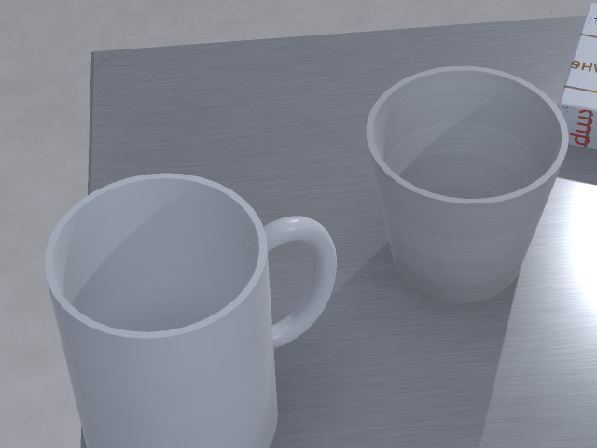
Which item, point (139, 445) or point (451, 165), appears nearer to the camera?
point (139, 445)

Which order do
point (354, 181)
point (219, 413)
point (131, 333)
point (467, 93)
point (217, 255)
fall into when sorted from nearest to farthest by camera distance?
point (131, 333), point (219, 413), point (217, 255), point (467, 93), point (354, 181)

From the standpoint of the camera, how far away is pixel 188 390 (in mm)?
544

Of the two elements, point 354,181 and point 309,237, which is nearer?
point 309,237

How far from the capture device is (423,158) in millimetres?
682

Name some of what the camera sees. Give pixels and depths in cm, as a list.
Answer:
- mug (168,282): 62.1 cm

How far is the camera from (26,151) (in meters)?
1.938

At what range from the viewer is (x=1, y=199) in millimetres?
1876

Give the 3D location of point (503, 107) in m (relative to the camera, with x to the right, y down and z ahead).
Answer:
(0.096, -0.054, 0.663)

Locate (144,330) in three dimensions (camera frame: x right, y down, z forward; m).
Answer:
(-0.070, 0.048, 0.640)

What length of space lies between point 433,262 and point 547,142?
0.248ft

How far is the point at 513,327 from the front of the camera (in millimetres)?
656

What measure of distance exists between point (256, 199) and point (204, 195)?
0.463 feet

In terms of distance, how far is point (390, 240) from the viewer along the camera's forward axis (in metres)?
0.665

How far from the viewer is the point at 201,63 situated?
2.595 ft

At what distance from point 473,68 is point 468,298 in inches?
4.20

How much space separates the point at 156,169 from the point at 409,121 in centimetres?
14.4

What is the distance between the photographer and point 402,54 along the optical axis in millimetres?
791
